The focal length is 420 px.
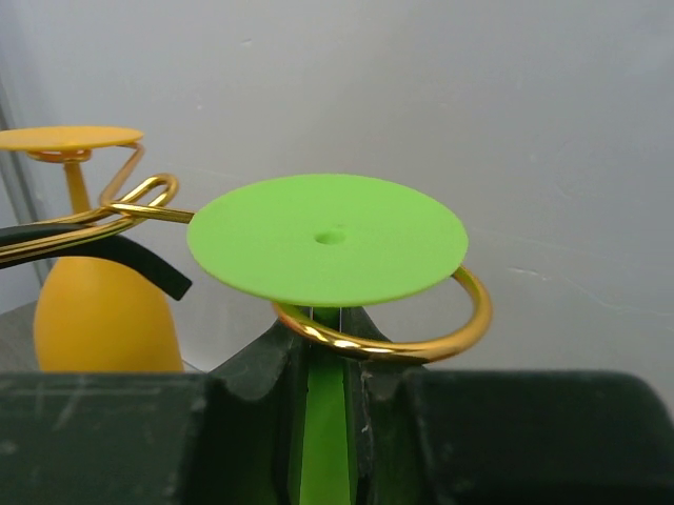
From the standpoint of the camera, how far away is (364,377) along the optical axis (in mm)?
76

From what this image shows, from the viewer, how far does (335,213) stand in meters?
0.119

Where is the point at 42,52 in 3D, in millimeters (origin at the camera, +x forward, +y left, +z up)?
(452, 319, 227)

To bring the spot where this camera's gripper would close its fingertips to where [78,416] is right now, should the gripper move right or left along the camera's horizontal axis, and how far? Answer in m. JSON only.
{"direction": "left", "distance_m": 0.018}

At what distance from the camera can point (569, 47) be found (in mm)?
180

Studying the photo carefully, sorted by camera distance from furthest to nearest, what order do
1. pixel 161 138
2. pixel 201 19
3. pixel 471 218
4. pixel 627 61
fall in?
pixel 161 138 → pixel 201 19 → pixel 471 218 → pixel 627 61

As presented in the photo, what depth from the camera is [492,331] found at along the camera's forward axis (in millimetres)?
251

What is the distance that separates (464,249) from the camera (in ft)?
0.332

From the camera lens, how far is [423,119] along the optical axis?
9.07 inches

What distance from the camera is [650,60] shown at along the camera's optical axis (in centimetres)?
16.6

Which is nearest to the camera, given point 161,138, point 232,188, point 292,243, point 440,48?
point 292,243

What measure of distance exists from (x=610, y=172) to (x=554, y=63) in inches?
2.18

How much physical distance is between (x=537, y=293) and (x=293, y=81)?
0.200m

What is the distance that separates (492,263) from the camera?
23.6 centimetres

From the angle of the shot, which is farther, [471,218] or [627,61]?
[471,218]

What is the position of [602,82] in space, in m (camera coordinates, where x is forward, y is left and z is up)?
(0.177, -0.118, 0.076)

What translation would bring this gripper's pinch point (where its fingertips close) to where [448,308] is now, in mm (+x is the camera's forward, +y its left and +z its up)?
(115, -77, -15)

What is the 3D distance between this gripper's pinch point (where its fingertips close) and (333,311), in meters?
0.030

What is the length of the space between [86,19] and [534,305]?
450 mm

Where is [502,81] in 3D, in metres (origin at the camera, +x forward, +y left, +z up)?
(0.201, -0.084, 0.086)

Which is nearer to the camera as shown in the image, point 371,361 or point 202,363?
point 371,361

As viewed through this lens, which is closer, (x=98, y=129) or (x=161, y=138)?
(x=98, y=129)

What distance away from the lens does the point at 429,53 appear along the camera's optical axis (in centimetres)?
21.6

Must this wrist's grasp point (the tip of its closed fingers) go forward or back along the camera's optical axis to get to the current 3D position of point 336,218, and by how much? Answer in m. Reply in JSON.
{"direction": "back", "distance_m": 0.033}

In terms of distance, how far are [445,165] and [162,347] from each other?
0.201 metres

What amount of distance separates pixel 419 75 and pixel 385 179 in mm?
63
